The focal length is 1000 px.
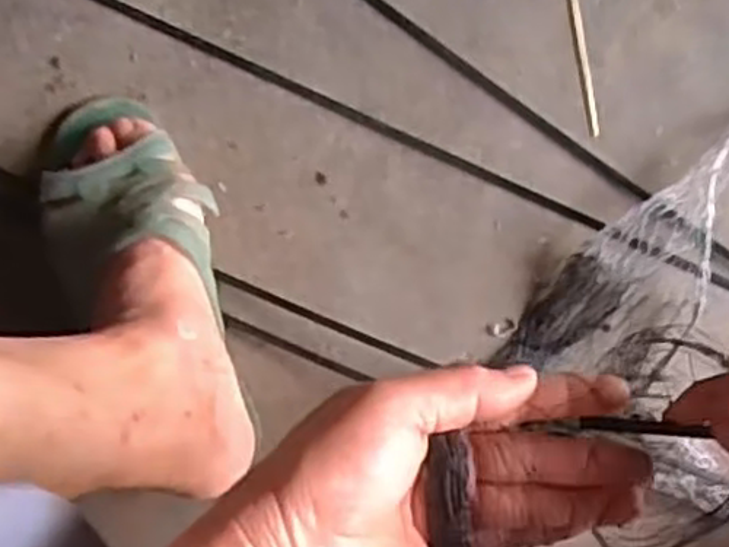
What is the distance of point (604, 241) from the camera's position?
58.4 cm

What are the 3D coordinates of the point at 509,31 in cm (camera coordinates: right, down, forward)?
(8.8, -14.4, 60.9)

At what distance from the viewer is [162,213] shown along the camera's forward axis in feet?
1.850

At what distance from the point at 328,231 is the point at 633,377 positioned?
0.660 feet

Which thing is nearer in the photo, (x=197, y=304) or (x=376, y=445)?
(x=376, y=445)

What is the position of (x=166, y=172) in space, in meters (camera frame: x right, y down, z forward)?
(-0.106, -0.054, 0.586)

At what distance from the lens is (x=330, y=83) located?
61.4 cm

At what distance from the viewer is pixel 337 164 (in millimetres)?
612

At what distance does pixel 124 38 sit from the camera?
62.8 centimetres

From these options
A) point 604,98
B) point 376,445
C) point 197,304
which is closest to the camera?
point 376,445

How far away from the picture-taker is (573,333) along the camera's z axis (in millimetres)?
583

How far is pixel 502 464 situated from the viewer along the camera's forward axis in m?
0.357

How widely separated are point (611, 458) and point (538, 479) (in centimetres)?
2.9

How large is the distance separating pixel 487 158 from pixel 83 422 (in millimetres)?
279

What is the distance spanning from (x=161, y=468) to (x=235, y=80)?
0.240 meters

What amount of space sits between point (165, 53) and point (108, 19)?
37 mm

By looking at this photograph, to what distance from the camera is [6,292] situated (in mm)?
634

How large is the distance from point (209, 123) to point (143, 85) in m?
0.044

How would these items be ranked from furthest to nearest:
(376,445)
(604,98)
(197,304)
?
1. (604,98)
2. (197,304)
3. (376,445)

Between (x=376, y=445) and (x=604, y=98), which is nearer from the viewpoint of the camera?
(x=376, y=445)

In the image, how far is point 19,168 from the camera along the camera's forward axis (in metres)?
0.633

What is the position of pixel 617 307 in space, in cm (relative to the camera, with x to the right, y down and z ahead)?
(15.0, 1.9, 58.3)
